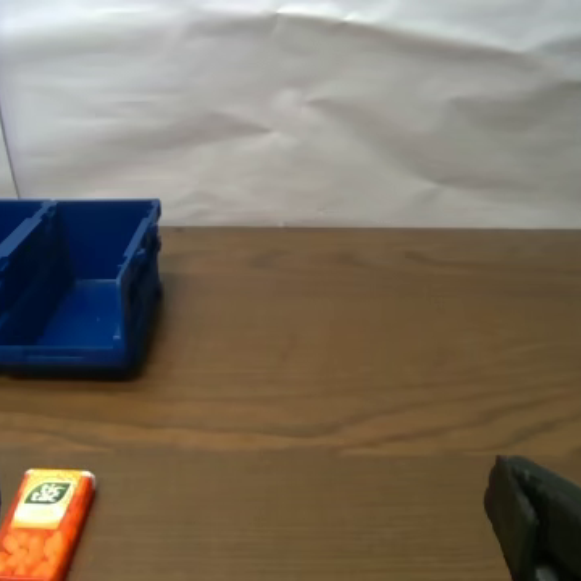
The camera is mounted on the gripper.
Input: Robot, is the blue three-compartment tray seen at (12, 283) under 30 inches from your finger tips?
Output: Yes.
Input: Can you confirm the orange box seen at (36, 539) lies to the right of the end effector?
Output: No.
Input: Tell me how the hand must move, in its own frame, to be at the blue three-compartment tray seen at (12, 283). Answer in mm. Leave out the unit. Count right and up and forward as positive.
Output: [-175, -99, 263]
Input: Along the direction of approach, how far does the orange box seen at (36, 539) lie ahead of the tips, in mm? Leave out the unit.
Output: 94
